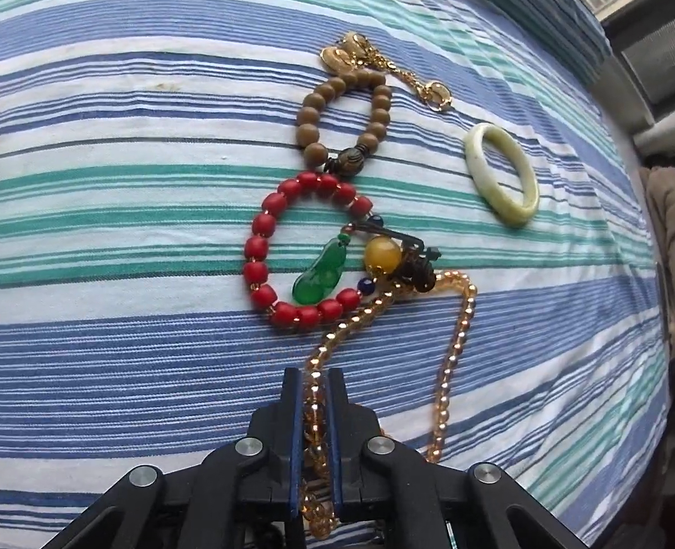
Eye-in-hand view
How much distance lies between pixel (279, 172) and pixel (156, 312), point to point?
[A] 0.08m
[B] 0.04m
[C] 0.02m
A
Could you estimate how far pixel (255, 439) is from the camera?
[A] 0.04m
[B] 0.08m
B
Give the depth of pixel (56, 275) relative to the camera.
[A] 0.10m
[B] 0.17m
[C] 0.30m
A
Is pixel (380, 245) in excess of 0.082m from the lens?
[A] No
[B] Yes
B
